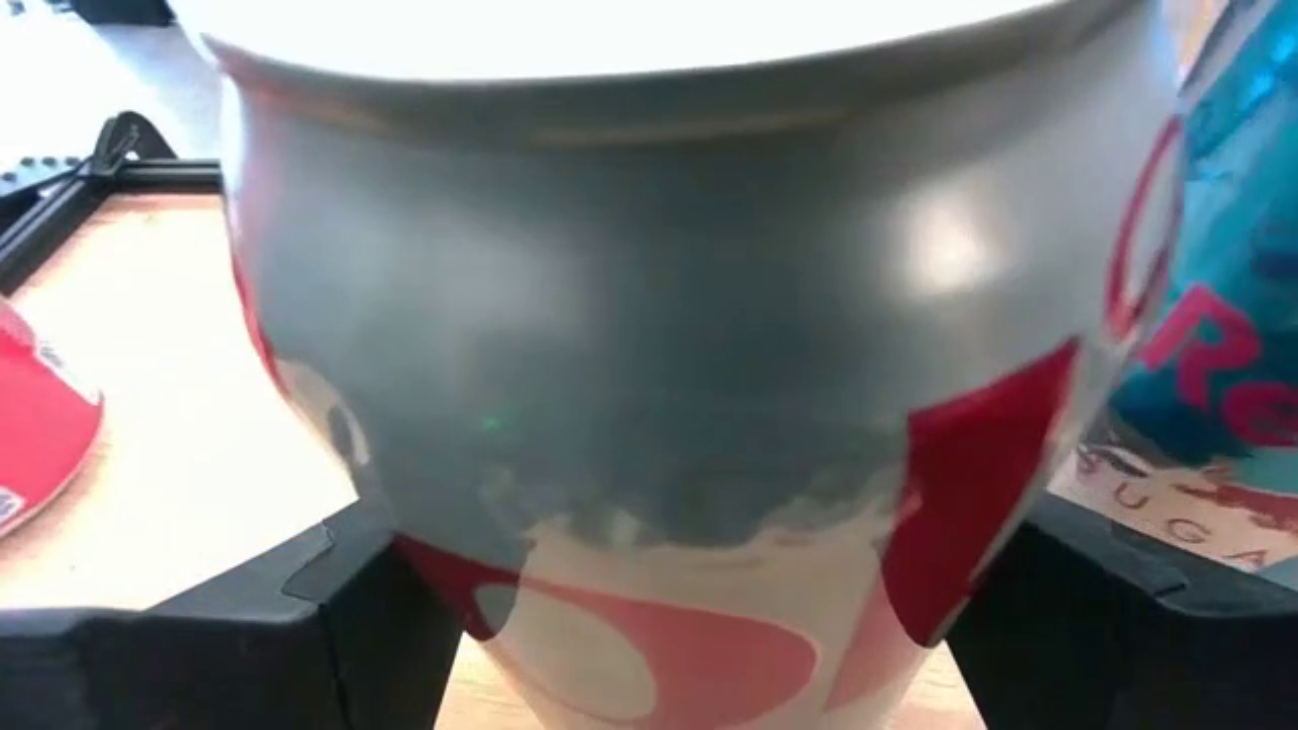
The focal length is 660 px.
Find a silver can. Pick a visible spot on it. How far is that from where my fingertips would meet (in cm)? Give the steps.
Where the fingertips would meet: pixel (713, 479), depth: about 10.9 cm
Silver can: pixel (670, 347), depth: about 5.0 cm
Ahead = object depth - fingertip depth = 5.0 - 10.9 = -5.9 cm
Right of the fingertips: about -0.9 cm
Down from the fingertips: about -2.0 cm
Distance = sqrt(ahead^2 + right^2 + down^2) = sqrt((-5.9)^2 + (-0.9)^2 + (-2.0)^2) = 6.3 cm
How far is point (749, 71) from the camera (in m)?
0.044
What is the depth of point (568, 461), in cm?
5.3
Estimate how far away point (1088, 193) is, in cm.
5.2
